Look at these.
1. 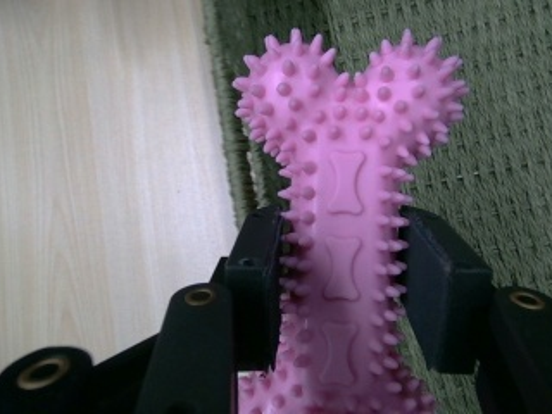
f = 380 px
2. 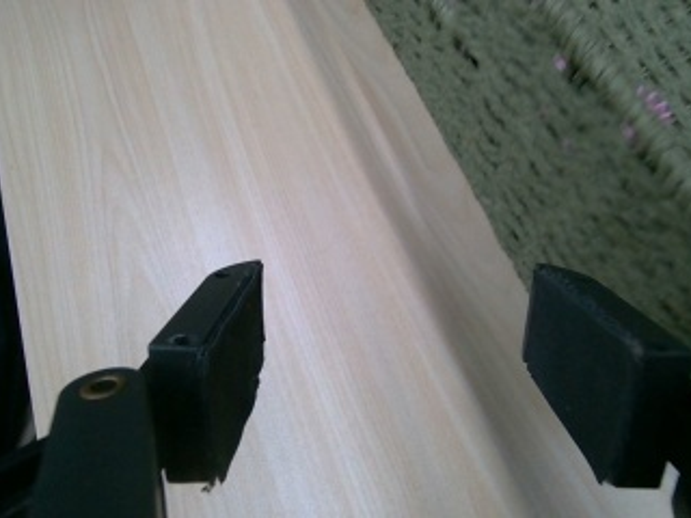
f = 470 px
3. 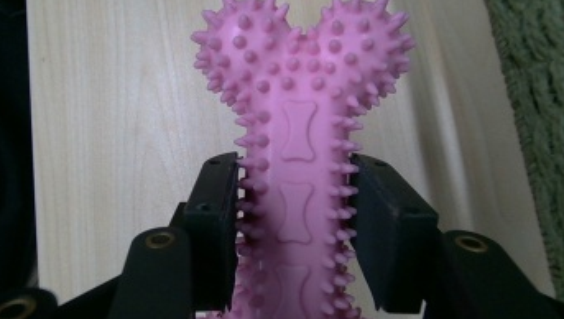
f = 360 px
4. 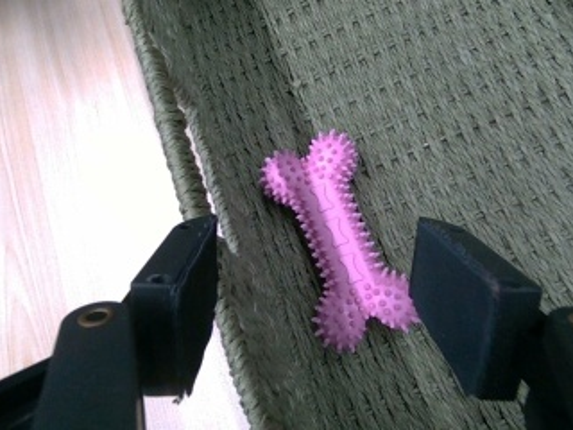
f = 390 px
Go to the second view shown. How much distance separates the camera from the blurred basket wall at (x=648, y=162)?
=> 4 inches.
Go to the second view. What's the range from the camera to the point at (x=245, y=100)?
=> 11 inches.
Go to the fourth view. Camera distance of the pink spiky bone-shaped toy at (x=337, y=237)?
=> 8 inches.
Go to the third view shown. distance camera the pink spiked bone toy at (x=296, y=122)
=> 3 inches.
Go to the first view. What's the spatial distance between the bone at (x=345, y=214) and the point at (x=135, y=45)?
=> 12 inches.
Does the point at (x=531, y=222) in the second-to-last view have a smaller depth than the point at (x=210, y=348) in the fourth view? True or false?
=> True.
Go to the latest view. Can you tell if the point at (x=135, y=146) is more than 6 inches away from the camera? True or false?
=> True.
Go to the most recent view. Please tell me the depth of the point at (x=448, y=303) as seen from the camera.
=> 3 inches.
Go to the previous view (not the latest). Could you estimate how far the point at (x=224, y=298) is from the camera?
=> 3 inches.
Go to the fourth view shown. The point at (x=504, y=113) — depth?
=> 9 inches.
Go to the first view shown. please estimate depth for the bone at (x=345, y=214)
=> 3 inches.
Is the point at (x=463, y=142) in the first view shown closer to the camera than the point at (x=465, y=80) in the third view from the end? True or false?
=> False.
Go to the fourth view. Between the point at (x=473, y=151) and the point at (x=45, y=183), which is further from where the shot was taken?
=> The point at (x=45, y=183).
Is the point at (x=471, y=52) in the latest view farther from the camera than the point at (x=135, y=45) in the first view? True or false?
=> False.
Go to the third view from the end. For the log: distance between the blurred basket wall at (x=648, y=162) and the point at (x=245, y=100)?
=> 9 inches.
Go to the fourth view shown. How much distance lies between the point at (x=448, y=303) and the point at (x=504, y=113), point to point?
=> 8 inches.
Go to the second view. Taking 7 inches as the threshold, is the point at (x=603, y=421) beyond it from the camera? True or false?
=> False.
